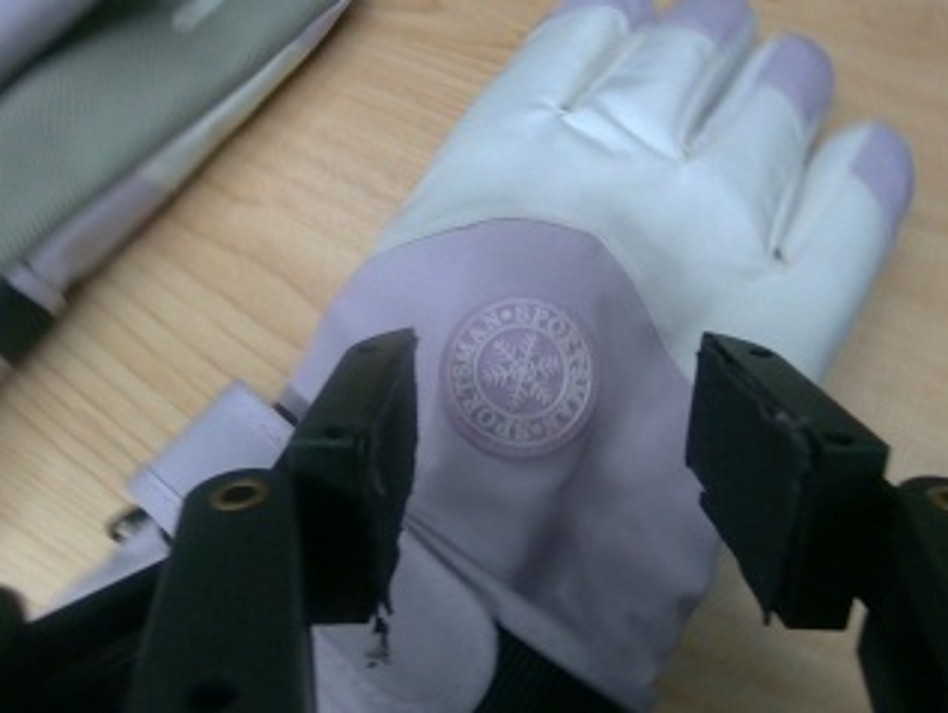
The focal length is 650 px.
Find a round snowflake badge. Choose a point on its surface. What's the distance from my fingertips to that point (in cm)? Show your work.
Where the fingertips would meet: pixel (542, 392), depth ≈ 11.2 cm
Round snowflake badge: pixel (520, 368), depth ≈ 12.2 cm
Ahead = object depth − fingertip depth = 12.2 − 11.2 = 1.0 cm
Right of the fingertips ≈ -0.3 cm
Down from the fingertips ≈ -0.4 cm
Distance = √(ahead² + right² + down²) = √(1.0² + (-0.3)² + (-0.4)²) = 1.1 cm
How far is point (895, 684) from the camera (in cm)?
6.4
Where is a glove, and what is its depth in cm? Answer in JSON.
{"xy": [630, 216], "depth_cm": 13.9}
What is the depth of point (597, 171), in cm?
14.4
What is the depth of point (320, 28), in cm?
20.1
